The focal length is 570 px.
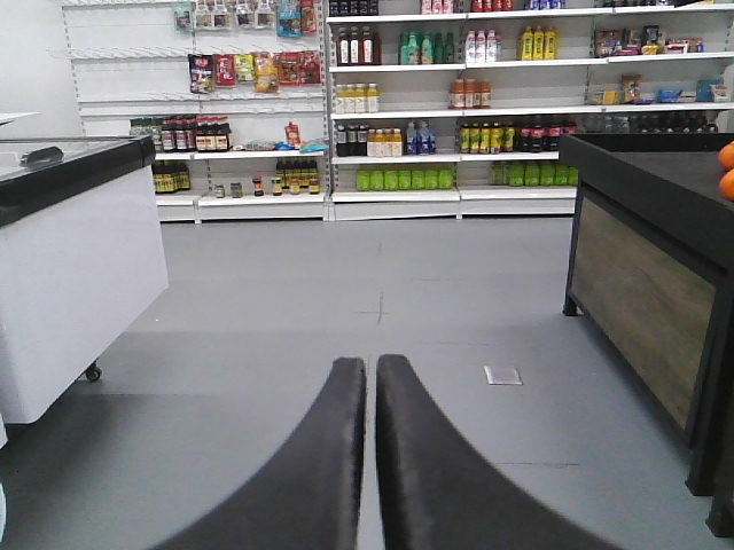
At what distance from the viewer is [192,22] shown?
12.902 ft

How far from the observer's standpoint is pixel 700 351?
1.37 meters

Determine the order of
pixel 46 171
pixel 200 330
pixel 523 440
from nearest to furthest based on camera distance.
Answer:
pixel 46 171
pixel 523 440
pixel 200 330

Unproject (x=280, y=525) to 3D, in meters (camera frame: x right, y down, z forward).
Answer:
(-0.009, 0.029, 0.062)

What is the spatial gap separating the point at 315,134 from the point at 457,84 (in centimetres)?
106.7

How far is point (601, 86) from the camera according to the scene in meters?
3.95

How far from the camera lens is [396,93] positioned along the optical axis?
402.7cm

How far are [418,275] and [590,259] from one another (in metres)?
0.98

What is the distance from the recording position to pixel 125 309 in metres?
1.64

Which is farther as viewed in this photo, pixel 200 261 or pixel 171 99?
pixel 171 99

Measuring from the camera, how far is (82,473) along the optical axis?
154.4 cm

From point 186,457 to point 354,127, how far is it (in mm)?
2810

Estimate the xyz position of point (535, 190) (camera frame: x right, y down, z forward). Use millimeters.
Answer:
(1190, -459, 3938)

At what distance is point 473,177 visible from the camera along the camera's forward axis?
4135 mm

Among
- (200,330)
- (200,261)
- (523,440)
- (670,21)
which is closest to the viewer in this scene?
(523,440)

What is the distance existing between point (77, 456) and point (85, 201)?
2.416 feet

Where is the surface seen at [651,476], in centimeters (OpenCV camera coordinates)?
(74.5, 56.7, 147.3)

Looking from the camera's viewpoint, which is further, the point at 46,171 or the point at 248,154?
the point at 248,154

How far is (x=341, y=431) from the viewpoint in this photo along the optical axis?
8.6 cm

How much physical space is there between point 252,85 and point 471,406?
9.975 feet

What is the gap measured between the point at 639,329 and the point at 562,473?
1.667 feet

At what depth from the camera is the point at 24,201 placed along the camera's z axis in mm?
1171

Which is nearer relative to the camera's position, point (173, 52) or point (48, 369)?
point (48, 369)
